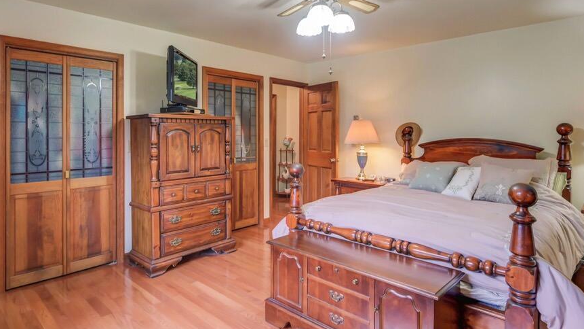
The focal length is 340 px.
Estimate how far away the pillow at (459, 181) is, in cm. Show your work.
Edges: (470, 166), (463, 199)
Real span ≈ 32.2 cm
Span in pixels = √((470 − 463)² + (199 − 166)²) = 34 px
Depth = focal length × real span / span in pixels = 340 × 32.2 / 34 = 322.0 cm
